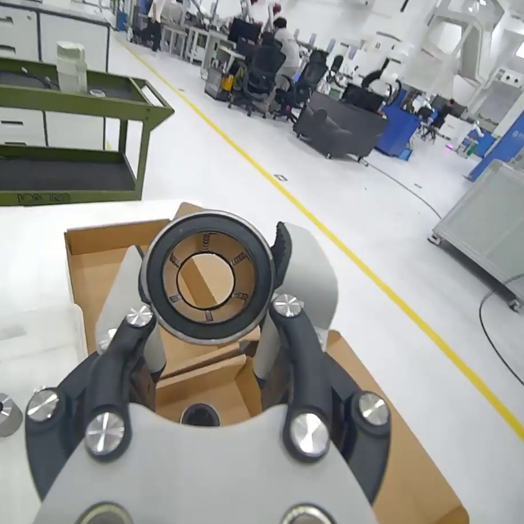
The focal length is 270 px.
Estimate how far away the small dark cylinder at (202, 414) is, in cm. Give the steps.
Real size ≈ 4.6 cm
Edge pixels: (182, 413), (218, 415)
Apparent size = √((218 - 182)² + (415 - 413)²) = 36 px
Distance from the camera = focal length × real size / apparent size = 270 × 4.6 / 36 = 34.5 cm
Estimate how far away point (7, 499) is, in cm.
28.3
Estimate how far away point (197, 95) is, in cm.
415.7
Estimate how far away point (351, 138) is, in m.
3.556
